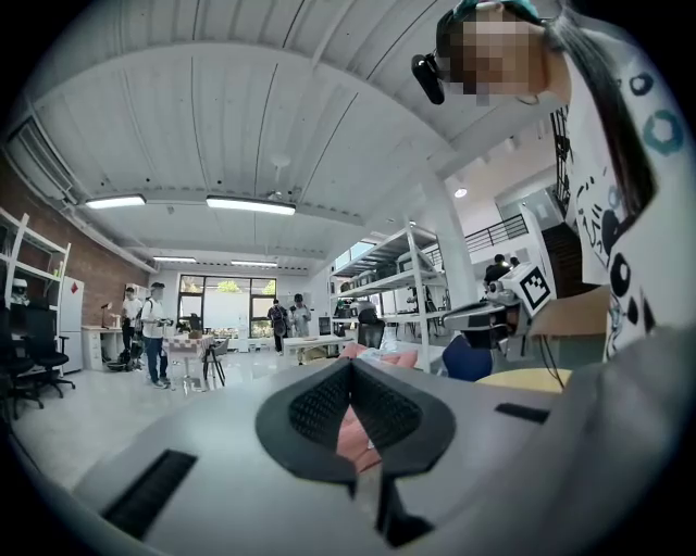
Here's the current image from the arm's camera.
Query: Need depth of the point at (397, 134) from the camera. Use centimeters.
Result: 143.9 cm
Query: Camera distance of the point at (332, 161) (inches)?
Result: 70.8 in
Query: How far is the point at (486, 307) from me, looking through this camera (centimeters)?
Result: 22.3 cm
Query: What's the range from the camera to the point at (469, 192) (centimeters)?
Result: 580.7 cm
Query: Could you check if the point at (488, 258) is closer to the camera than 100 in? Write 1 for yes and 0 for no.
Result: 0
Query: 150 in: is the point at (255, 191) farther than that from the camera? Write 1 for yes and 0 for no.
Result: 0
